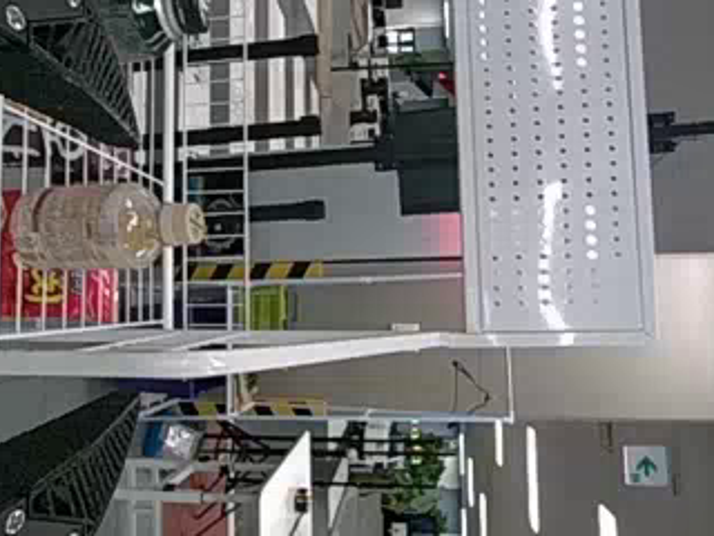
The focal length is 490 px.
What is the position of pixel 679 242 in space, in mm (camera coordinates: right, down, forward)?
(1625, -131, 2523)

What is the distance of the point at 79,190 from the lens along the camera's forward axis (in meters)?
0.331

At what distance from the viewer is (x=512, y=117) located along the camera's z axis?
53.2cm

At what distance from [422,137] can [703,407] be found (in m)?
1.622

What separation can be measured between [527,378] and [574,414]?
0.236 metres

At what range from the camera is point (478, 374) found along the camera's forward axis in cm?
209.2

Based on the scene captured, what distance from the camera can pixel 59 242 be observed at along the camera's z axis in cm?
32.2

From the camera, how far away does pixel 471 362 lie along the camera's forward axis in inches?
82.58

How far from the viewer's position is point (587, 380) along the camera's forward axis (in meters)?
2.091

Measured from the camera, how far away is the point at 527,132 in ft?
1.738

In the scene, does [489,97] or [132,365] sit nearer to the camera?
[132,365]

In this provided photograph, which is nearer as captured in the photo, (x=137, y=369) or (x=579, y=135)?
(x=137, y=369)

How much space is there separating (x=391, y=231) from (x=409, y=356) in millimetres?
570

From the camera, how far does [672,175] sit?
102.79 inches

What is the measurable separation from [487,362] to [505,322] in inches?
65.12

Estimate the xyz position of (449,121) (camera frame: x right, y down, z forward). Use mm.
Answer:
(288, -461, 1539)

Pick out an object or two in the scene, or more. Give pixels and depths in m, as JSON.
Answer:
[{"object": "green arrow sign", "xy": [648, 465], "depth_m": 2.677}]

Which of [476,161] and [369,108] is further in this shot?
[369,108]
